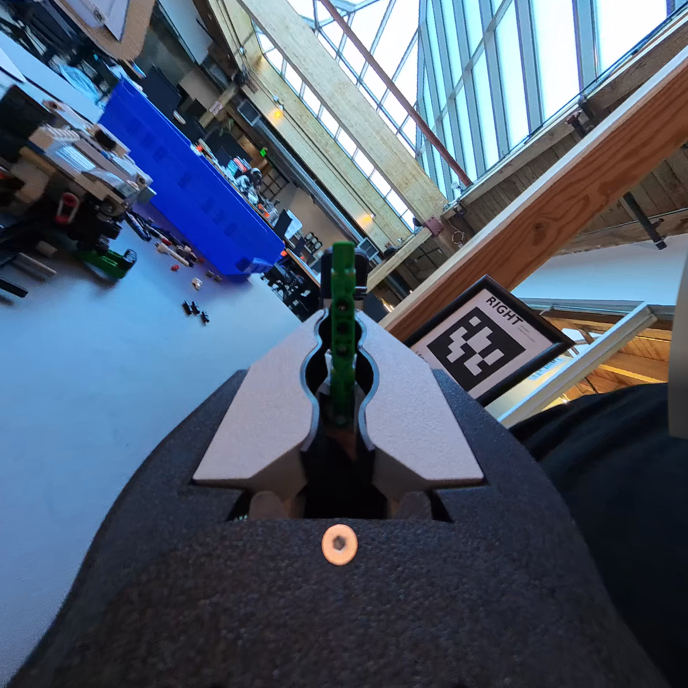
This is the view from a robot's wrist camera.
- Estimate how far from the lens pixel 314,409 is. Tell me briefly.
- 81 mm.
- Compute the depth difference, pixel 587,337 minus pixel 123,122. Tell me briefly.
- It's 3869 mm deeper.
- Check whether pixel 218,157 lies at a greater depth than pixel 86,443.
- yes
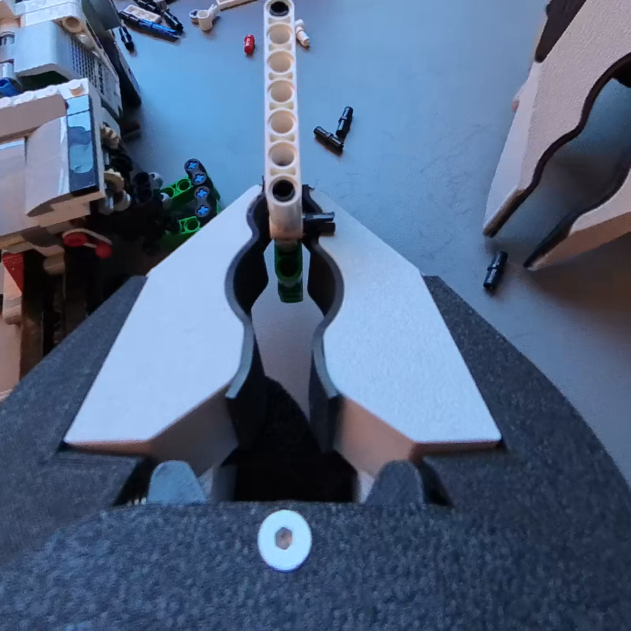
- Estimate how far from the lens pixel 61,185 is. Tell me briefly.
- 122 mm.
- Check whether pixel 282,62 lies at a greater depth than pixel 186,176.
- no
